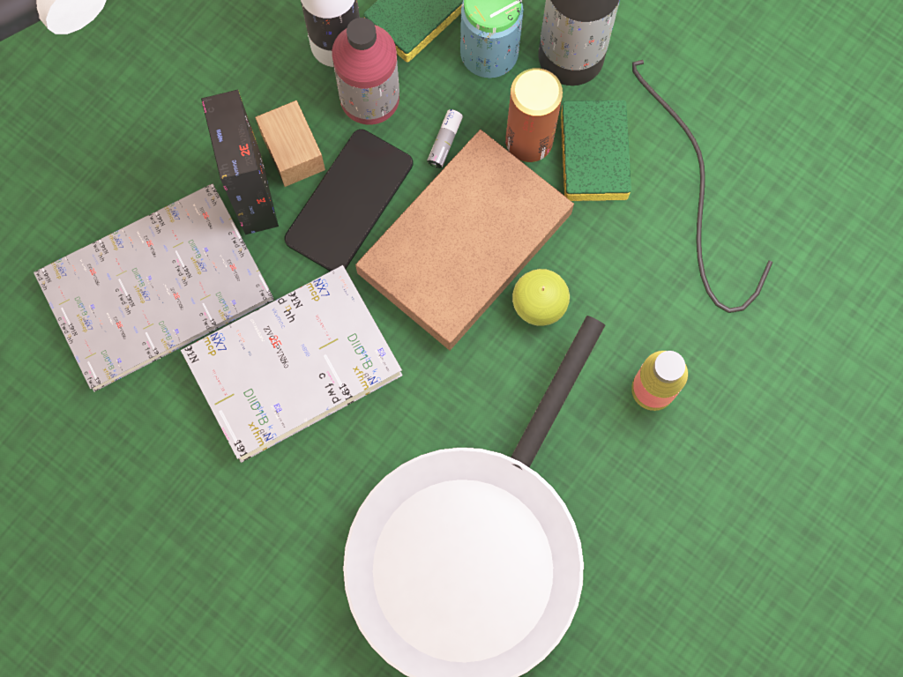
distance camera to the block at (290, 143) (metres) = 1.4
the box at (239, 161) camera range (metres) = 1.3
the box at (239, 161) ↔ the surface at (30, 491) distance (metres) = 0.4
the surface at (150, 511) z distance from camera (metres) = 1.4
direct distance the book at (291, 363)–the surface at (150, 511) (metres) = 0.2
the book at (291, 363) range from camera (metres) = 1.4
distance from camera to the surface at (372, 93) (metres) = 1.4
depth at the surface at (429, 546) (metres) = 1.4
